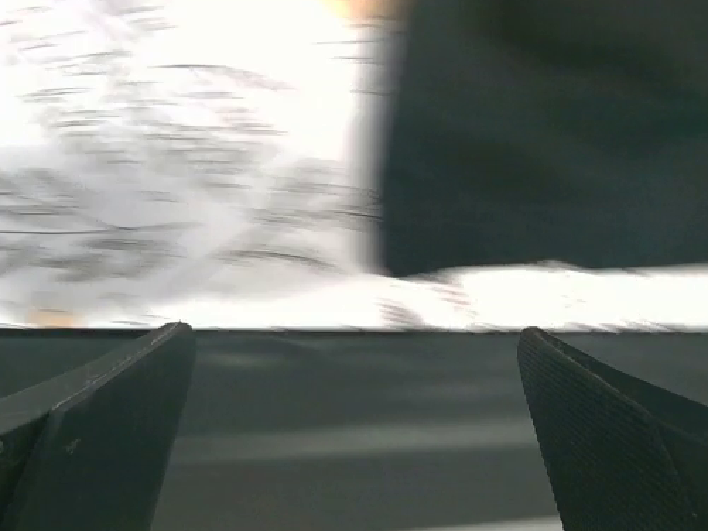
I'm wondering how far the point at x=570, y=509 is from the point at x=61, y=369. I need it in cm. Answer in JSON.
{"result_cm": 15.3}
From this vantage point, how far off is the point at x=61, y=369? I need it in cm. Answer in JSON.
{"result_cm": 17.6}
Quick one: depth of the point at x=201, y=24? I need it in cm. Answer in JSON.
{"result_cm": 12.6}
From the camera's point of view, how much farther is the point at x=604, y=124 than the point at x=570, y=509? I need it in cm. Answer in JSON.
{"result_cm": 3.2}
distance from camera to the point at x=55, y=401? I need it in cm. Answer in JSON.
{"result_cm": 9.1}
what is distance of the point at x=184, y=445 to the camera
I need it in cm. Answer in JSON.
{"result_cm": 20.4}
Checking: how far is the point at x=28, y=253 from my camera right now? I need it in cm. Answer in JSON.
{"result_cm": 15.1}
